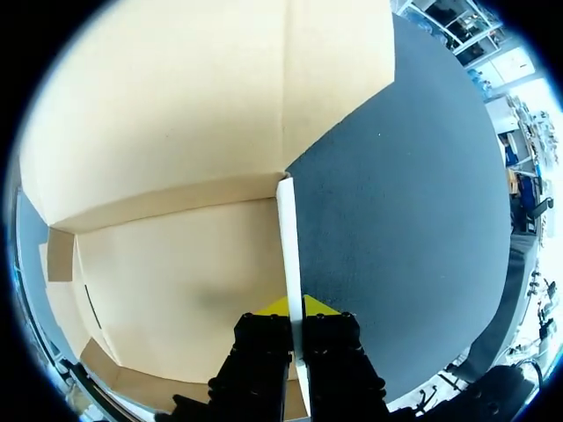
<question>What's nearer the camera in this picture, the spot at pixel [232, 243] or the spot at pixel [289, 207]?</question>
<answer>The spot at pixel [289, 207] is nearer.</answer>
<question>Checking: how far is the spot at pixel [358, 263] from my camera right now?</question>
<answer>That's 112 mm.</answer>
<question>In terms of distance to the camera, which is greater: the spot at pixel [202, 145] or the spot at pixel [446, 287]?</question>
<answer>the spot at pixel [446, 287]</answer>
